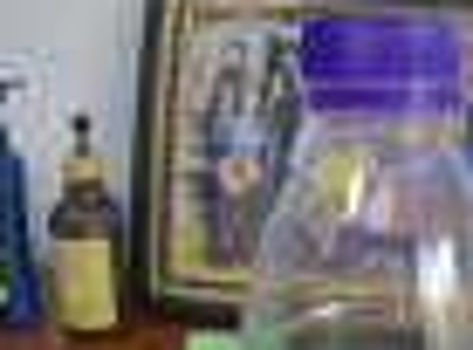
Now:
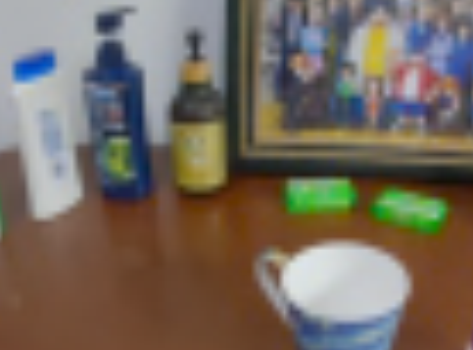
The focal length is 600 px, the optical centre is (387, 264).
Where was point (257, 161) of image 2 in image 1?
[170, 301]
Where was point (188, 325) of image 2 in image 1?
out of view
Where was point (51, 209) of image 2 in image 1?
out of view
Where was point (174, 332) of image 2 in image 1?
out of view
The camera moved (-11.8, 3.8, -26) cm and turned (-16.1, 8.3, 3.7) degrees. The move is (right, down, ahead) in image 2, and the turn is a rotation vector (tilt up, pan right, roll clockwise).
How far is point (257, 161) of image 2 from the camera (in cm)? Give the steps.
Same point in image 1: (170, 301)
Lens distortion: too large to triangulate
Estimated depth ≈ 76.5 cm
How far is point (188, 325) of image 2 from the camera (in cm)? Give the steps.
Same point in image 1: out of view, so can't triangulate
Estimated depth ≈ 53.5 cm
